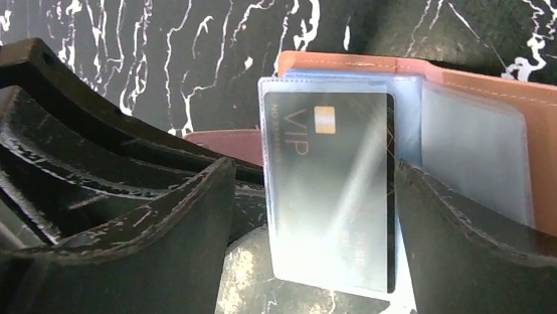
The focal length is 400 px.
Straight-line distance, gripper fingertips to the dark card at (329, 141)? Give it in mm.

17

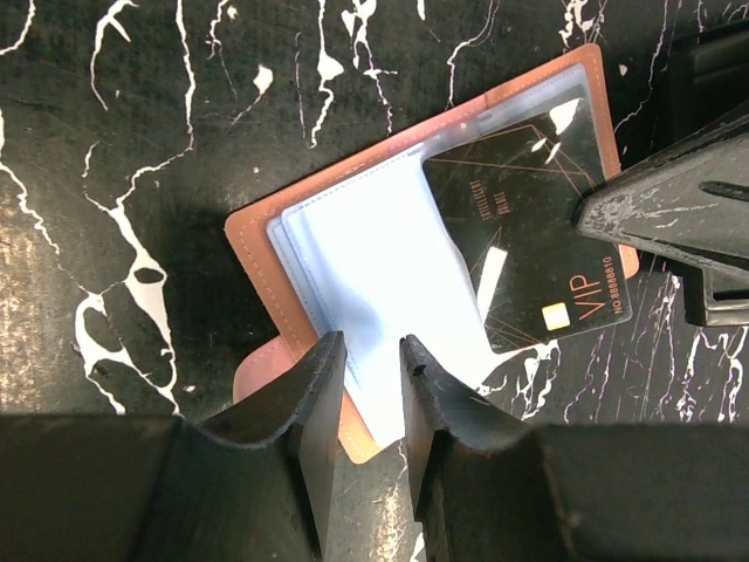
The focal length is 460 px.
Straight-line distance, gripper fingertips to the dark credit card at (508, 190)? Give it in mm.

71

